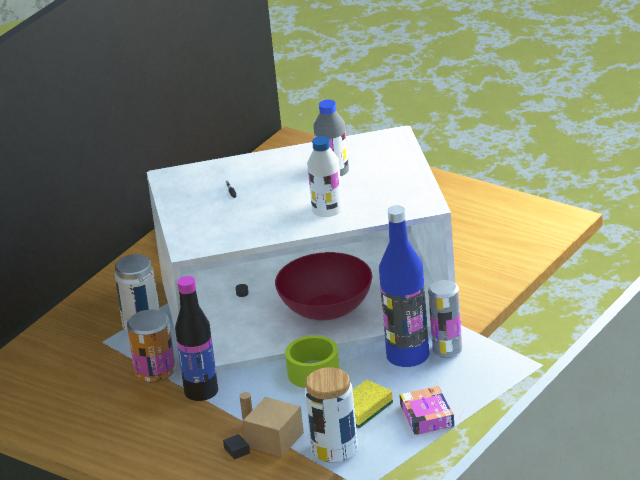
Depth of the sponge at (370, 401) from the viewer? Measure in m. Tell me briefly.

It's roughly 4.16 meters from the lens.

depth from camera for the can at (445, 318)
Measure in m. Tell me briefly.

It's 4.24 meters away.

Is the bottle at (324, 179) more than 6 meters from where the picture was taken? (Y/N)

N.

